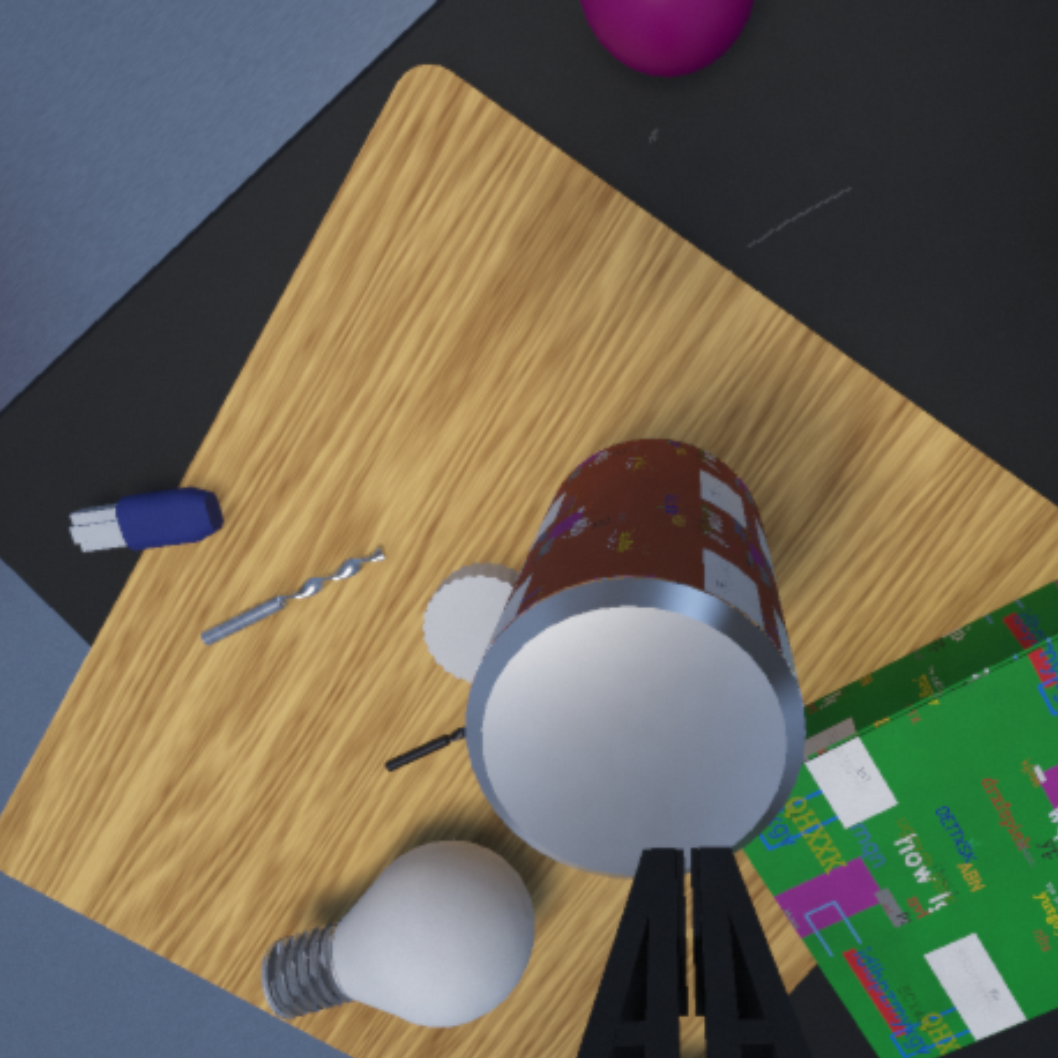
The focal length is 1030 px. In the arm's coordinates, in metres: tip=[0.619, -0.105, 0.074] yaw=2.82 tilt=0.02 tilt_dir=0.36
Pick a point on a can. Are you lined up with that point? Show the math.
Can: at (641, 668)
Going straight down, the gripper lands at: (688, 626)
Error right in the image ~ -0.009 m
Error up in the image ~ -0.008 m
Image right, in the arm's axes = (cos(yaw), sin(yaw)) = (cos(2.82), sin(2.82)) = (-0.949, 0.316)
Image up, in the arm's axes = (-sin(yaw), cos(yaw)) = (-0.316, -0.949)
Move = error right * image right + error up * image up = -0.009 * (-0.949, 0.316) + (-0.008) * (-0.316, -0.949) = (0.011, 0.005) m
New position = tip + move = (0.619, -0.105) + (0.011, 0.005) = (0.630, -0.100) m
Length of the move = sqrt(0.011**2 + 0.005**2) = 0.012 m
Lined up (within 0.02 m)? 0.012 < 0.02, so yes
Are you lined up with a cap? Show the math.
Cap: at (467, 615)
Going straight down, the gripper lands at: (688, 626)
Error right in the image ~ -0.067 m
Error up in the image ~ -0.042 m
Image right, in the arm's axes = (cos(yaw), sin(yaw)) = (cos(2.82), sin(2.82)) = (-0.949, 0.316)
Image up, in the arm's axes = (-sin(yaw), cos(yaw)) = (-0.316, -0.949)
Move = error right * image right + error up * image up = -0.067 * (-0.949, 0.316) + (-0.042) * (-0.316, -0.949) = (0.077, 0.019) m
New position = tip + move = (0.619, -0.105) + (0.077, 0.019) = (0.696, -0.086) m
Length of the move = sqrt(0.077**2 + 0.019**2) = 0.079 m
Lined up (within 0.02 m)? 0.079 >= 0.02, so no
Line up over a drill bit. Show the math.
Drill bit: at (426, 749)
Going straight down, the gripper lands at: (688, 626)
Error right in the image ~ -0.086 m
Error up in the image ~ -0.092 m
Image right, in the arm's axes = (cos(yaw), sin(yaw)) = (cos(2.82), sin(2.82)) = (-0.949, 0.316)
Image up, in the arm's axes = (-sin(yaw), cos(yaw)) = (-0.316, -0.949)
Move = error right * image right + error up * image up = -0.086 * (-0.949, 0.316) + (-0.092) * (-0.316, -0.949) = (0.111, 0.060) m
New position = tip + move = (0.619, -0.105) + (0.111, 0.060) = (0.730, -0.045) m
Length of the move = sqrt(0.111**2 + 0.060**2) = 0.126 m
Lined up before the move (within 0.02 m)? 0.126 >= 0.02, so no
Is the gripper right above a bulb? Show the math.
Bulb: at (414, 941)
Going straight down, the gripper lands at: (688, 626)
Error right in the image ~ -0.083 m
Error up in the image ~ -0.129 m
Image right, in the arm's axes = (cos(yaw), sin(yaw)) = (cos(2.82), sin(2.82)) = (-0.949, 0.316)
Image up, in the arm's axes = (-sin(yaw), cos(yaw)) = (-0.316, -0.949)
Move = error right * image right + error up * image up = -0.083 * (-0.949, 0.316) + (-0.129) * (-0.316, -0.949) = (0.120, 0.096) m
New position = tip + move = (0.619, -0.105) + (0.120, 0.096) = (0.739, -0.009) m
Length of the move = sqrt(0.120**2 + 0.096**2) = 0.154 m
Lined up (within 0.02 m)? 0.154 >= 0.02, so no
